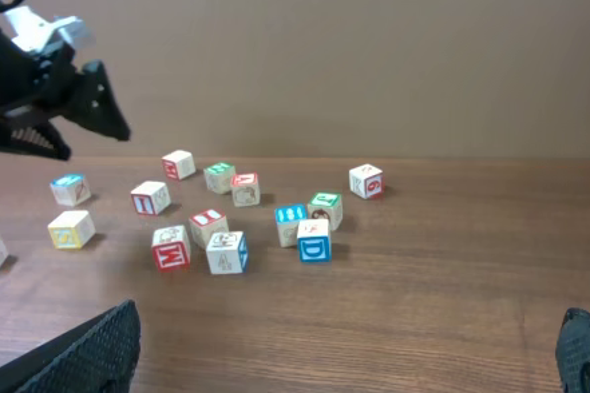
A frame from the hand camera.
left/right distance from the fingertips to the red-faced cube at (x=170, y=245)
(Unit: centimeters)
left 17.1
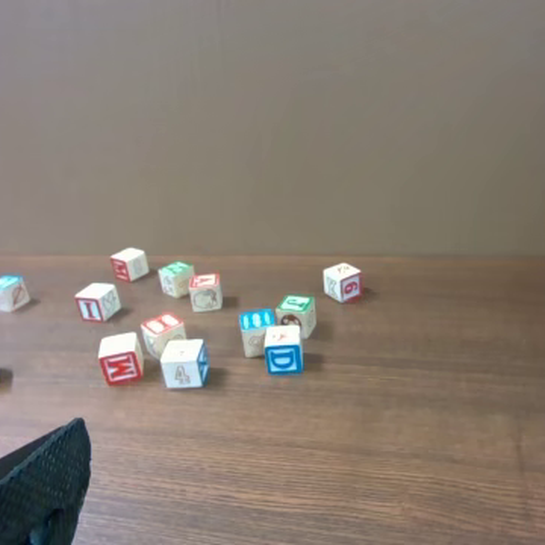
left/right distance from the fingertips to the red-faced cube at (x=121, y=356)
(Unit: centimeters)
left 17.4
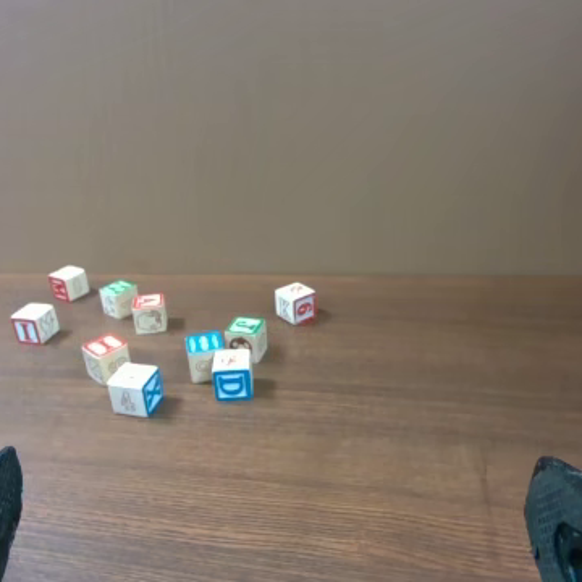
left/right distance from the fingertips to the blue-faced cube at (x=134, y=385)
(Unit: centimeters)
left 10.7
